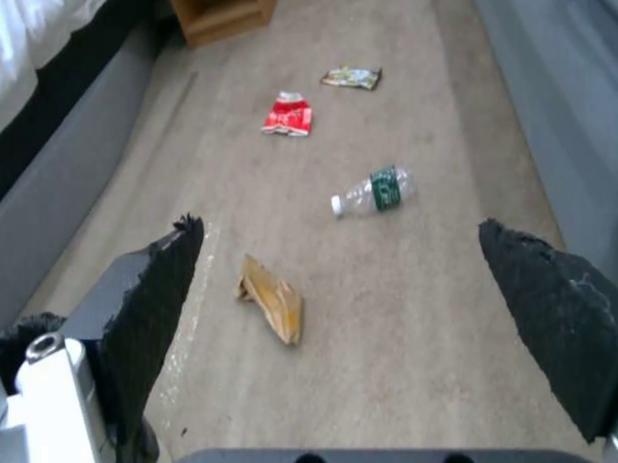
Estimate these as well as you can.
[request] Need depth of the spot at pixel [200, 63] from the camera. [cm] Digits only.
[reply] 146.9
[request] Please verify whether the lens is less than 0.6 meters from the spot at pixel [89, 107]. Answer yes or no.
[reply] no
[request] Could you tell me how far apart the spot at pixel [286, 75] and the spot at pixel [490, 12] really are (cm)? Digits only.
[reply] 64.1
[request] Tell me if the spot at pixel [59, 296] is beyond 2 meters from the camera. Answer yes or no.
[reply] no
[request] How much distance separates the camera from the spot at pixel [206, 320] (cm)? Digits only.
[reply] 71.2
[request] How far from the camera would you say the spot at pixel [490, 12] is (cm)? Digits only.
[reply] 86.8
